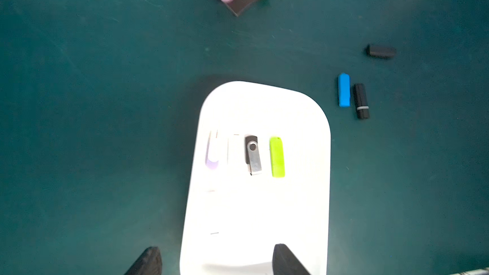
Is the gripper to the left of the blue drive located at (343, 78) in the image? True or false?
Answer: true
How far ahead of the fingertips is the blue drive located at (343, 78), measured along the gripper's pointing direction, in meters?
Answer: 0.258 meters
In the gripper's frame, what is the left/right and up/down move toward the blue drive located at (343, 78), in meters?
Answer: right: 0.207 meters, up: 0.023 meters
